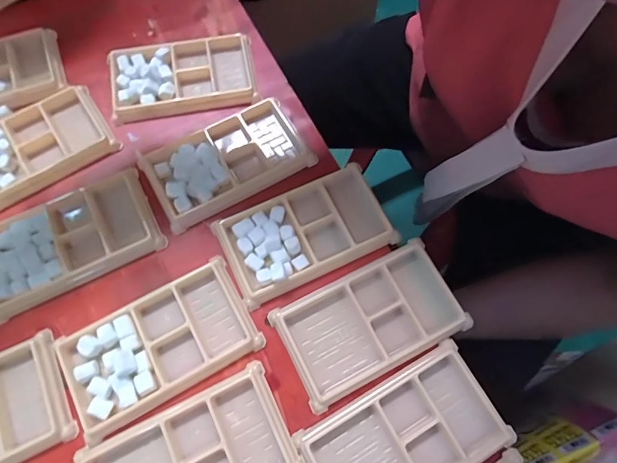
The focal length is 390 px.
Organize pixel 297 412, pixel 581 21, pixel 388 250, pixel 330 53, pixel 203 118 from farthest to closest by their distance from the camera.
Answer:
pixel 330 53
pixel 203 118
pixel 388 250
pixel 297 412
pixel 581 21

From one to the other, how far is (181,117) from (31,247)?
16.6 centimetres

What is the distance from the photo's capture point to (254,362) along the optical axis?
29.2cm

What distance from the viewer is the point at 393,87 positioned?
0.50 m

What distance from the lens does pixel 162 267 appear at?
1.039ft

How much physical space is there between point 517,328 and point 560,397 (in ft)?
0.56

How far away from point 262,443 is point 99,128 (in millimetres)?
317

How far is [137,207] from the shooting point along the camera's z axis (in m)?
0.33

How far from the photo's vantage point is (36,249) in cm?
30.4

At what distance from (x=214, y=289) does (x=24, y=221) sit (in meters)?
0.16

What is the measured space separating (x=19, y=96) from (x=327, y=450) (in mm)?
401

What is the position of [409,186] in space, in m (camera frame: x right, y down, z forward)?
(0.275, -0.121, 1.066)

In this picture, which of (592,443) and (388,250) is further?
(592,443)

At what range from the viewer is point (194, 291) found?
30.9 centimetres

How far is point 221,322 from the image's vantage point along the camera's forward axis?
30.3 centimetres

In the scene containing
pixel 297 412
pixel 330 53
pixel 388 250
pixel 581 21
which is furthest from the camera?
pixel 330 53

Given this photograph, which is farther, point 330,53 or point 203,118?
point 330,53

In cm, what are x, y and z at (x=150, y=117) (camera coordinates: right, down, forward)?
(-14.7, -10.5, 36.4)

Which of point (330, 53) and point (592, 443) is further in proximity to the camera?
point (330, 53)

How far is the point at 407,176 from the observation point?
1082mm

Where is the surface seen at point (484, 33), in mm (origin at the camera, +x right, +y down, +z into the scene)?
(106, -119, 236)

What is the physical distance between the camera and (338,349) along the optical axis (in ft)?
0.98

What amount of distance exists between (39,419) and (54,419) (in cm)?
1.9
